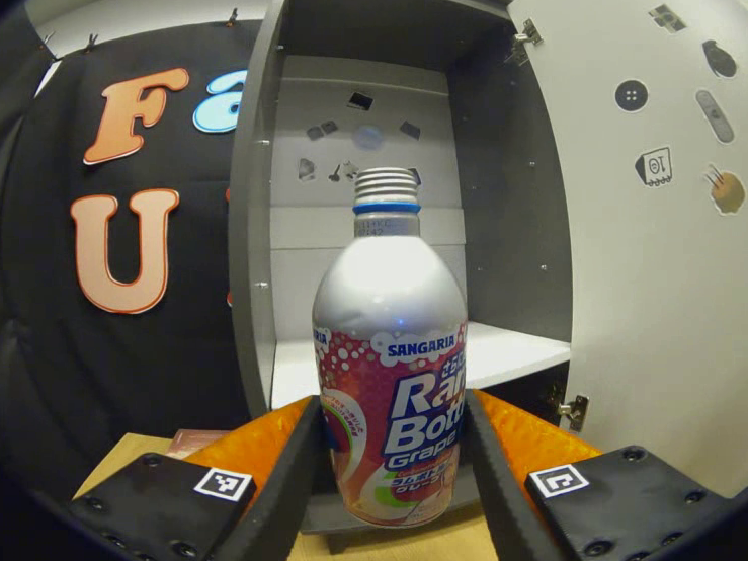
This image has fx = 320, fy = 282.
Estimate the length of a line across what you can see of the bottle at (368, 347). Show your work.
Actual span ≈ 5.2 cm
Edges: (315, 347), (465, 347)
Apparent span = 465 - 315 = 150 px
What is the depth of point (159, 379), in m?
0.55
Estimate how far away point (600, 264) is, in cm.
29.9
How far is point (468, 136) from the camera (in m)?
0.57
